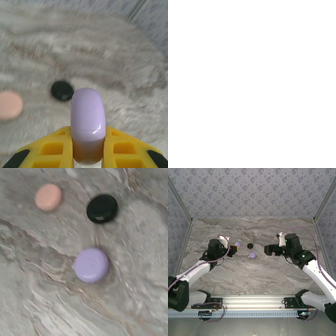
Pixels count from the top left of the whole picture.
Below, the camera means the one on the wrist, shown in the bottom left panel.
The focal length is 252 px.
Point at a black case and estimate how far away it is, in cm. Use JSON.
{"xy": [102, 208], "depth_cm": 37.3}
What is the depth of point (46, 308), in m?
0.367
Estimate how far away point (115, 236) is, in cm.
36.7
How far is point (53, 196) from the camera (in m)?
0.425
